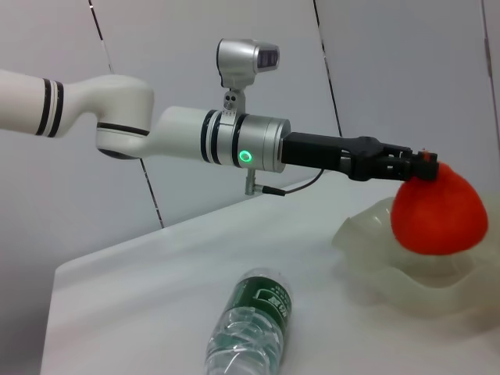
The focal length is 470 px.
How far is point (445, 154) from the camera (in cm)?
72.7
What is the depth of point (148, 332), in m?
0.54
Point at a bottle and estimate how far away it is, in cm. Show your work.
Pixel: (247, 340)
Endpoints: (220, 317), (286, 333)
Size in pixels = sqrt((286 - 220)^2 + (333 - 317)^2) = 68 px
Real size: about 5.8 cm
Depth = focal length * real size / size in pixels = 470 * 5.8 / 68 = 40.1 cm
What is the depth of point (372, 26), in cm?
79.2
